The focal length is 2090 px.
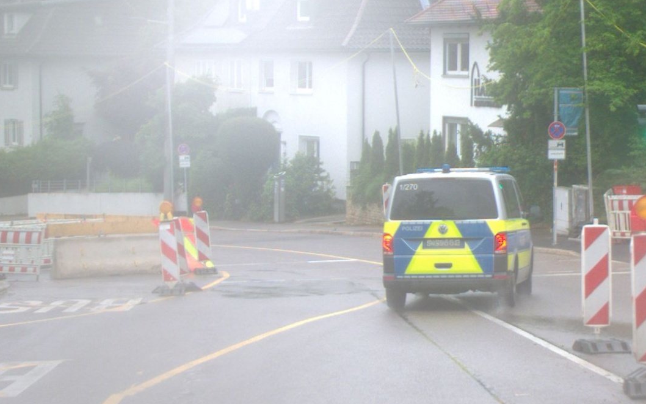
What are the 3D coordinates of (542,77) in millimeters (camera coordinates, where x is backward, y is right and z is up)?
(-53871, 5660, 3168)

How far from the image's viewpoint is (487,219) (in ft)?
94.1

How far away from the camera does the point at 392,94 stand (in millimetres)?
76337

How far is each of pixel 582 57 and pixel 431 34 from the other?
26.5 meters

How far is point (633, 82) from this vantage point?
49501mm

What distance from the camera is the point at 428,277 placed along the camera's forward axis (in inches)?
1137

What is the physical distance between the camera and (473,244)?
28706 millimetres

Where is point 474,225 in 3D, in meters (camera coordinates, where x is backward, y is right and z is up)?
(-28.57, 2.07, -0.32)

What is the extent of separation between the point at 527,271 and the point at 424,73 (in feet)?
159

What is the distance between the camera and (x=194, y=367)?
19557 millimetres

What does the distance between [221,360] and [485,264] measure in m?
8.53

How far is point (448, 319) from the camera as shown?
1046 inches

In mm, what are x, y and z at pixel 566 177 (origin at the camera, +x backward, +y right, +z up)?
(-57780, 6726, 679)

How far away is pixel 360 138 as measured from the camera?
76.2 metres

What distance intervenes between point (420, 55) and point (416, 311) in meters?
48.5

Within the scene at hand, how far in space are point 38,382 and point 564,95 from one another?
33554 millimetres

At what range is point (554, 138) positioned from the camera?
5824 centimetres

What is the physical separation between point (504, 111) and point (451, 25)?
4950mm
